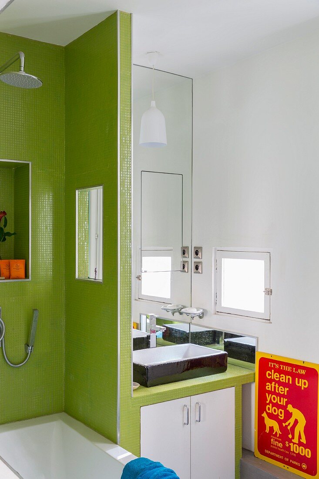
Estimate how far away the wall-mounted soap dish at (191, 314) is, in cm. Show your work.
Edges: (179, 311), (203, 315)
True span ≈ 17.5 cm
Span in pixels = √((203 - 179)² + (315 - 311)²) = 24 px
Focal length ≈ 470 px
Distance from the camera = focal length · true span / span in pixels = 470 · 17.5 / 24 = 342.7 cm
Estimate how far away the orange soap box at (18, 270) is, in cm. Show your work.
Edges: (17, 259), (17, 279)
True span ≈ 12.2 cm
Span in pixels = 279 - 259 = 20 px
Distance from the camera = focal length · true span / span in pixels = 470 · 12.2 / 20 = 286.7 cm
